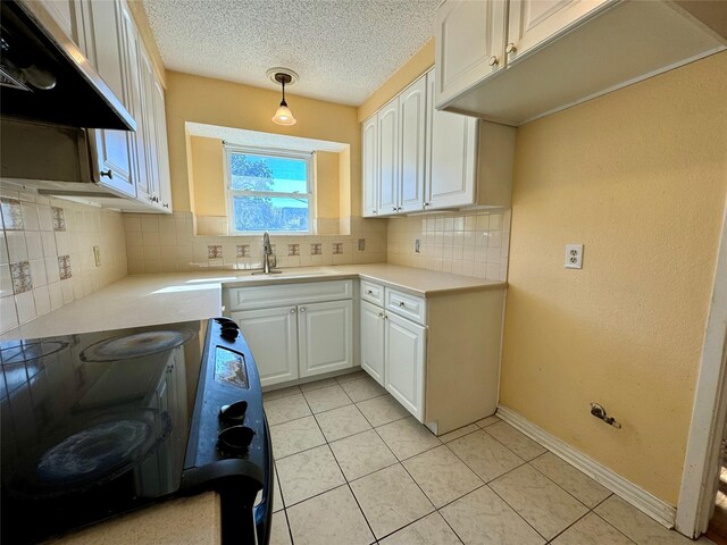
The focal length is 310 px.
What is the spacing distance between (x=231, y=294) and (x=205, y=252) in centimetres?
66

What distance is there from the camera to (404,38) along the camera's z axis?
74.0 inches

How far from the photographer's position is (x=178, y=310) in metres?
1.30

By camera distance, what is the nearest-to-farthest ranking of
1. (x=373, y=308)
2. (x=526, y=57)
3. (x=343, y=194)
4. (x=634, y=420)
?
1. (x=526, y=57)
2. (x=634, y=420)
3. (x=373, y=308)
4. (x=343, y=194)

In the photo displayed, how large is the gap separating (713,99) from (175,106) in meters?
2.90

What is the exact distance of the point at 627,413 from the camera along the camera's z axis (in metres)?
1.34

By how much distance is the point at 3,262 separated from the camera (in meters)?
1.00

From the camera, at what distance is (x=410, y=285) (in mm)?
1806

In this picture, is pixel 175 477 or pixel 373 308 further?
pixel 373 308

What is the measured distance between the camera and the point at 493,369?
1.92m

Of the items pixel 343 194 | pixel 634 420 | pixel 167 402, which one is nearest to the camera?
pixel 167 402

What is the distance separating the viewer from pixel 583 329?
58.6 inches

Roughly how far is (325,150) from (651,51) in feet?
7.88

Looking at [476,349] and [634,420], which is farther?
[476,349]

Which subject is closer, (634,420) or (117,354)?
(117,354)

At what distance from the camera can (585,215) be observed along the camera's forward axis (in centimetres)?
144

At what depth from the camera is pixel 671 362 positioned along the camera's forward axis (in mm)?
1200

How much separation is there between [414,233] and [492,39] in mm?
1553

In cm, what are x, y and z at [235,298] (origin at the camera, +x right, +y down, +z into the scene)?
(-85, 17, 203)

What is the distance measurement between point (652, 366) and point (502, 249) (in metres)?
0.86

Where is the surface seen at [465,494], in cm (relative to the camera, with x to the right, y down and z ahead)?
(46, 100, 138)

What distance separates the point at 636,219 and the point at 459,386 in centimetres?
119

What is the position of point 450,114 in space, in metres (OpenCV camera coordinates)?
(0.51, -0.92, 1.78)
